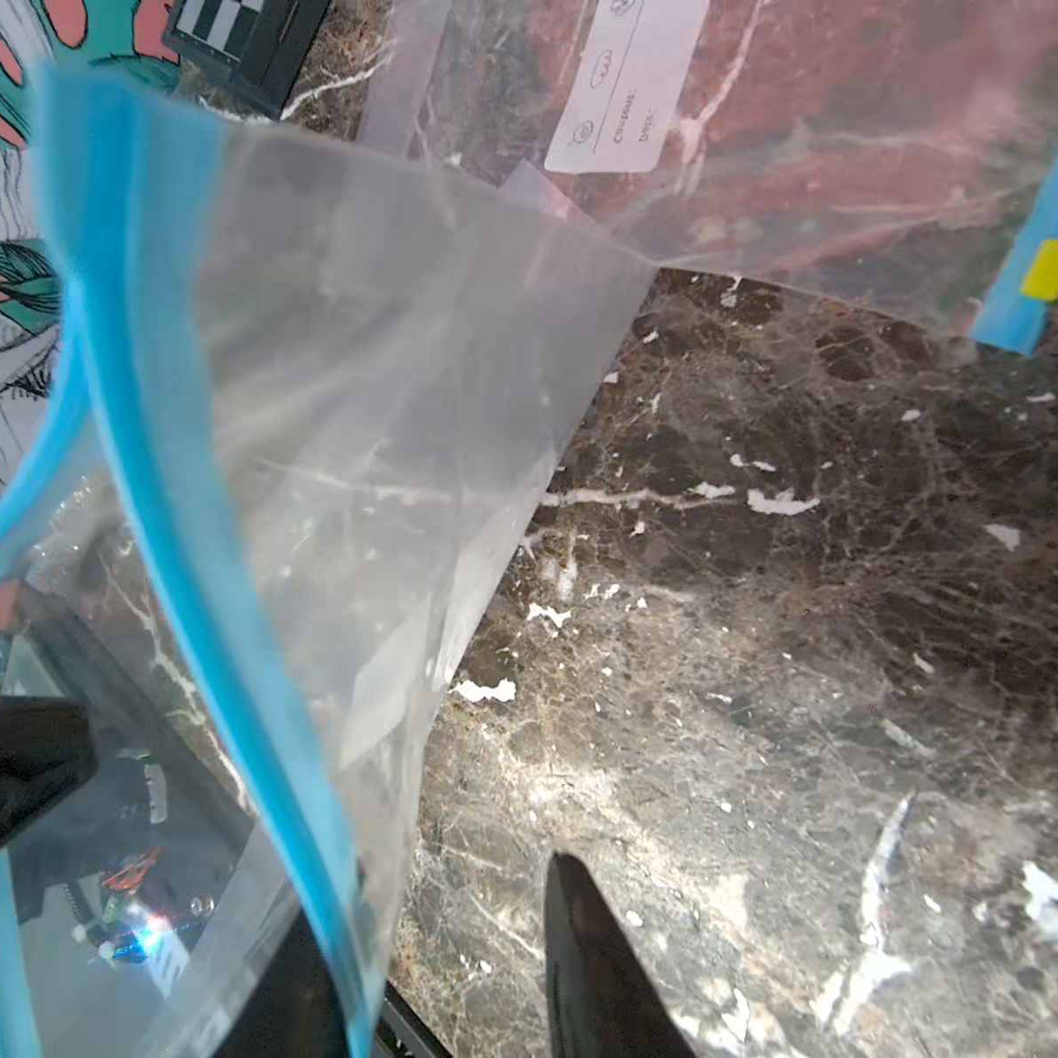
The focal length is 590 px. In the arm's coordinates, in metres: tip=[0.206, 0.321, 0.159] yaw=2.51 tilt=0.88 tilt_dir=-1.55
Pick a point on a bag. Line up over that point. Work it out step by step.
Bag: pixel (862, 152)
Spot straight below the gripper: (694, 769)
Gap right in the picture: about 0.070 m
Gap up in the picture: about 0.192 m
Picture right, in the arm's axes = (cos(yaw), sin(yaw)) = (cos(2.51), sin(2.51)) = (-0.807, 0.590)
Picture up, in the arm's axes = (-sin(yaw), cos(yaw)) = (-0.590, -0.807)
Move = gap right * picture right + gap up * picture up = 0.070 * (-0.807, 0.590) + 0.192 * (-0.590, -0.807) = (-0.170, -0.114) m
New position = tip + move = (0.206, 0.321) + (-0.170, -0.114) = (0.036, 0.207) m
Distance to move = sqrt((-0.170)^2 + (-0.114)^2) = 0.205 m
Lined up before the move (within 0.02 m)? 0.205 >= 0.02, so no
